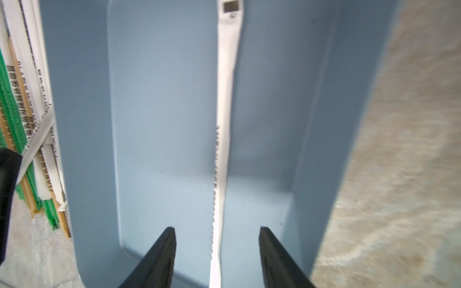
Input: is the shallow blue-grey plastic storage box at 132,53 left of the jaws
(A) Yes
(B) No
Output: A
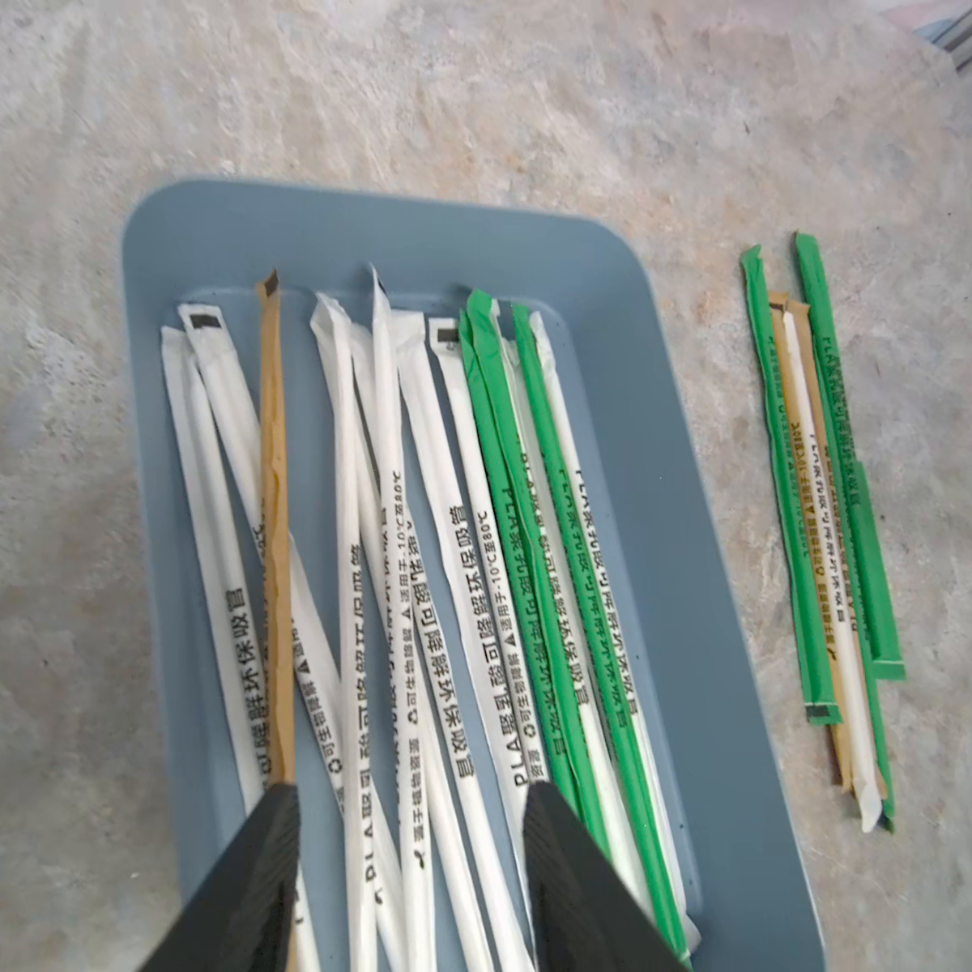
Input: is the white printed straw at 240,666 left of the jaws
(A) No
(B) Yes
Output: B
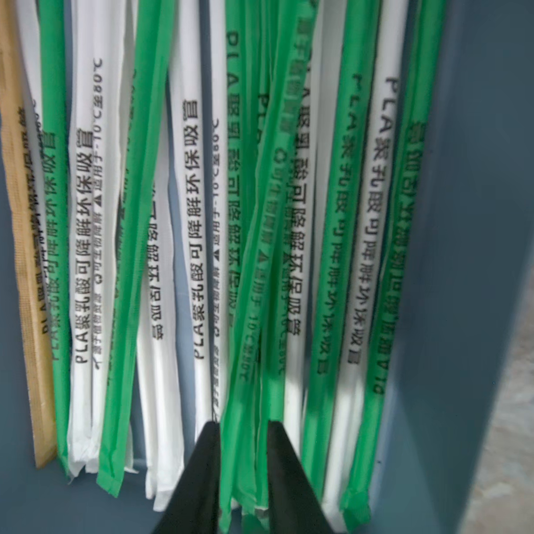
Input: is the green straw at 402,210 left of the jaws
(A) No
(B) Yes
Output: A
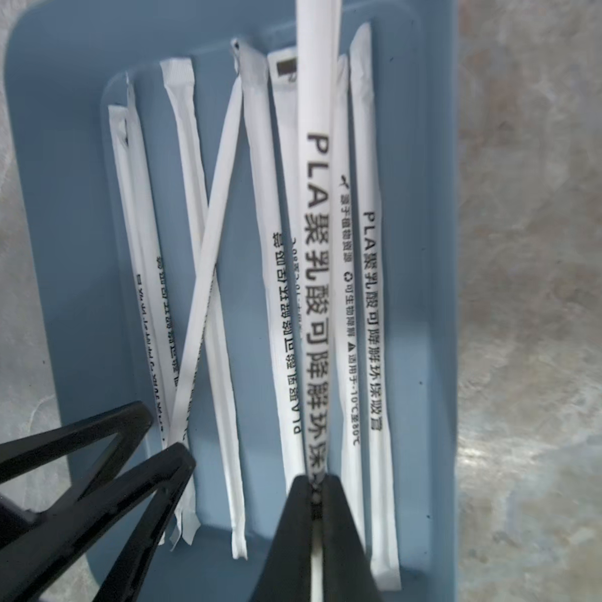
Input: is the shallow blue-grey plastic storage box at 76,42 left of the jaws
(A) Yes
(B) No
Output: A
